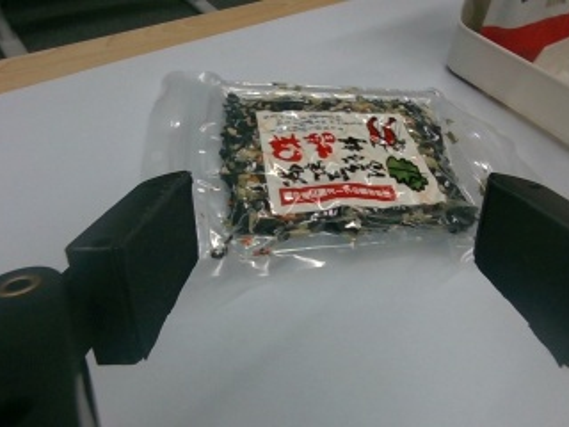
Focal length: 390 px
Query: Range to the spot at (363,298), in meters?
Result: 0.224 meters
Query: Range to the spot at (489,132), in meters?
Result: 0.302 meters
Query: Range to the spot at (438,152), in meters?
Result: 0.291 meters
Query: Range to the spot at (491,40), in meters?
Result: 0.346 meters
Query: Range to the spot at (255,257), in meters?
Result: 0.220 meters
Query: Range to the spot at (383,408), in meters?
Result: 0.187 meters
